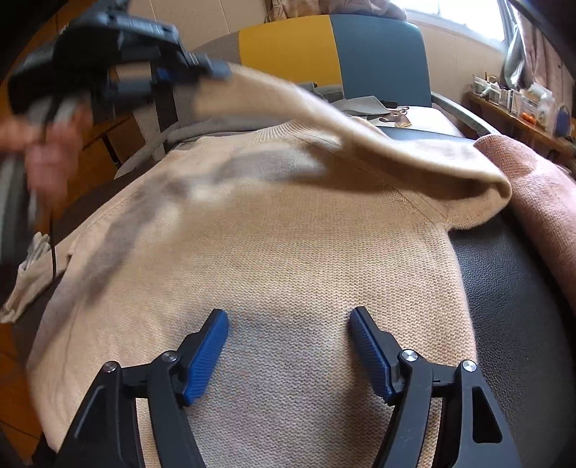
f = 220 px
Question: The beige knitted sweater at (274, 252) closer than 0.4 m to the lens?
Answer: Yes.

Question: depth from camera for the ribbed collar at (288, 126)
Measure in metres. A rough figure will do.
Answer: Roughly 0.32 m.

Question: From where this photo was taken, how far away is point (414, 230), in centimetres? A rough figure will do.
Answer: Roughly 14 cm.

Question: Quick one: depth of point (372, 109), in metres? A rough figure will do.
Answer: Roughly 0.54 m.

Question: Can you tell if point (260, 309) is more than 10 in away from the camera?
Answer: No.

